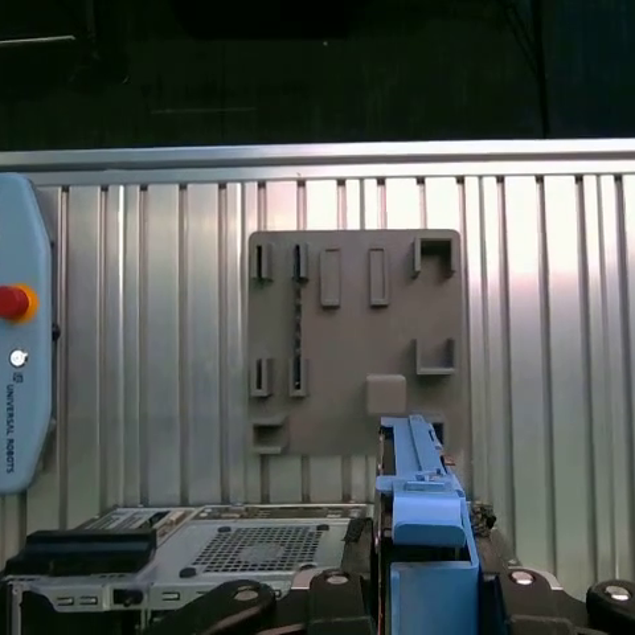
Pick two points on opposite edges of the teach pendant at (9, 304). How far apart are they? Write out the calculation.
Physical size ≈ 28.9 cm
Edge pixels: (9, 175), (9, 492)
Apparent size = 492 − 175 = 317 px
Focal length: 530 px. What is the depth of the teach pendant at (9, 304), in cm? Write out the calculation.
Distance from the camera = focal length × physical size / apparent size = 530 × 28.9 / 317 = 48.3 cm
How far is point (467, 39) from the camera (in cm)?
133.5
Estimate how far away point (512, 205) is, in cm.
52.1
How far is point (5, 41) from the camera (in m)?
1.172
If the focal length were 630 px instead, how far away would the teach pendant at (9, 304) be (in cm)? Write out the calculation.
Distance from the camera = focal length × physical size / apparent size = 630 × 28.9 / 317 = 57.4 cm
